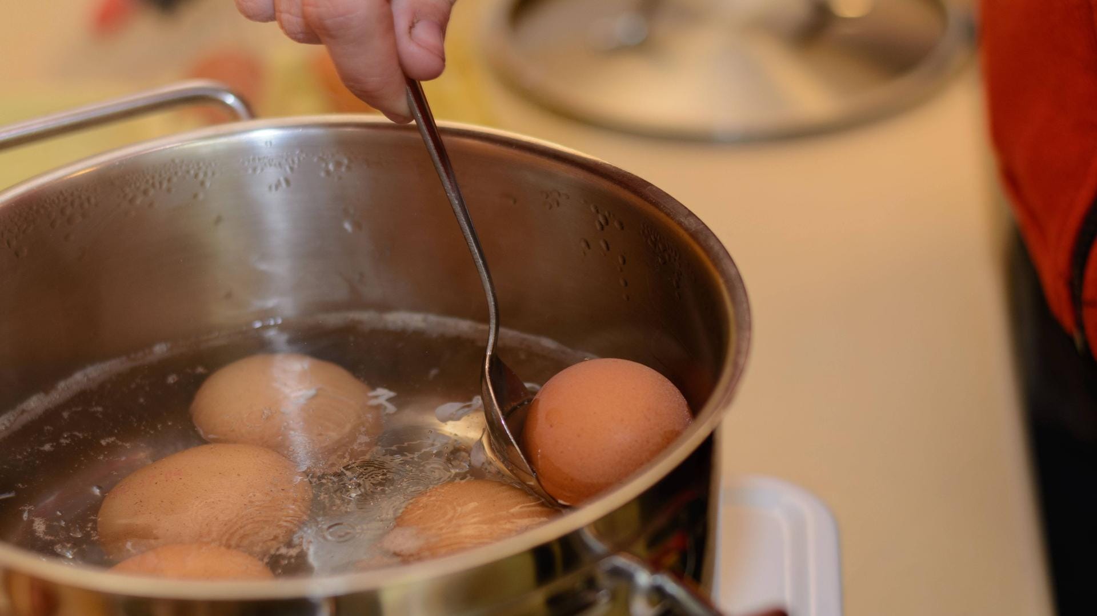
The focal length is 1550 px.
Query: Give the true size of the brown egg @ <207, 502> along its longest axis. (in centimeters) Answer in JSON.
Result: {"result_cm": 5.9}
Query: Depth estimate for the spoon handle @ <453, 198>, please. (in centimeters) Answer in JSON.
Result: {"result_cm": 44.9}
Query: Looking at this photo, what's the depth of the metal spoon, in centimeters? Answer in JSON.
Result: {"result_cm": 46.4}
